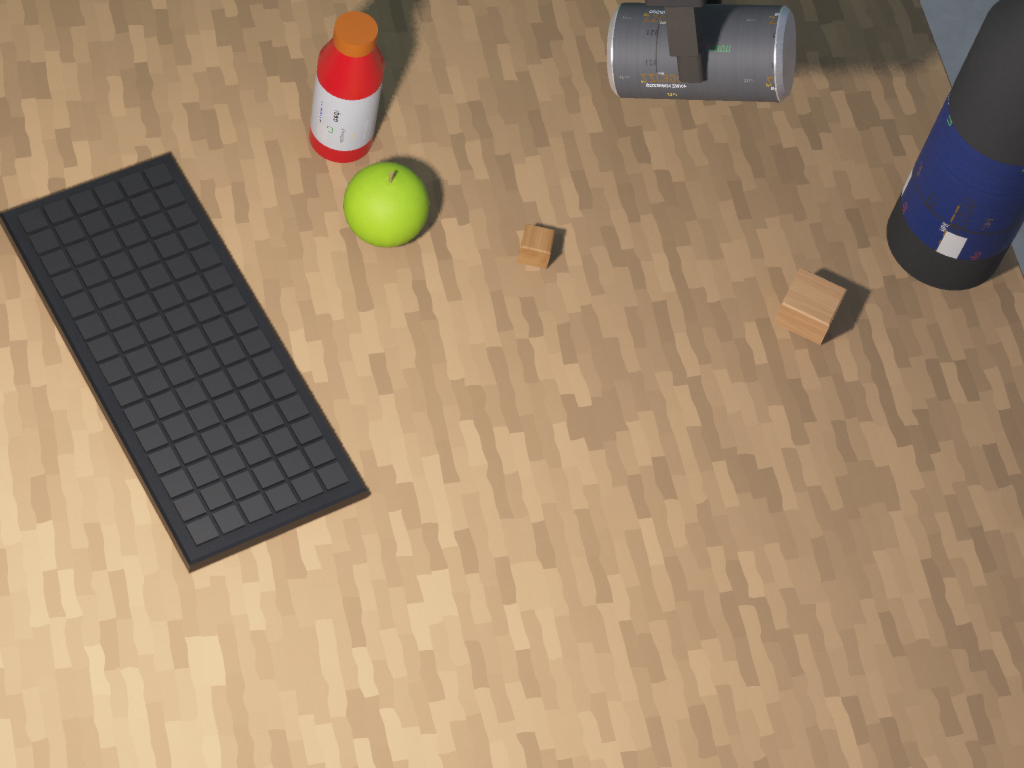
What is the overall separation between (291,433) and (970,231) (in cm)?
50.0

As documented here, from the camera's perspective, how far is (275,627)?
1.564 meters

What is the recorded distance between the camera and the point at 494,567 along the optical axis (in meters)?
1.609

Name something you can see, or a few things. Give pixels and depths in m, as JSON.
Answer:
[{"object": "can", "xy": [730, 54], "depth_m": 1.650}, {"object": "keyboard", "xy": [182, 361], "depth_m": 1.636}]

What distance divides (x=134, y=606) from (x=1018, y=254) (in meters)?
1.634

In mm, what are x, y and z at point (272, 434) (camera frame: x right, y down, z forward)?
(-159, 34, 1617)

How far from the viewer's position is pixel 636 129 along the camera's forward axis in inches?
71.47

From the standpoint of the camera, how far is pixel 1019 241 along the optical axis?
2.931 metres

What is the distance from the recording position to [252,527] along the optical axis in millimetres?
1583

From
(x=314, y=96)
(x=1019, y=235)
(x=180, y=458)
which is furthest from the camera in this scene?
(x=1019, y=235)

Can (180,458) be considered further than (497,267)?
No

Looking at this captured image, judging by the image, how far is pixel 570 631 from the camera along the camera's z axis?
1.593 m

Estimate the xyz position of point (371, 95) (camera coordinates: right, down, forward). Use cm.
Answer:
(-9.8, -20.2, 170.3)

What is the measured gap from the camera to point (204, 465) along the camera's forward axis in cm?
159.8

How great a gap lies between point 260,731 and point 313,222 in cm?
39.1

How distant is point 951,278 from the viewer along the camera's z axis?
1.767 meters

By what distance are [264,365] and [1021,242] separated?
59.59 inches
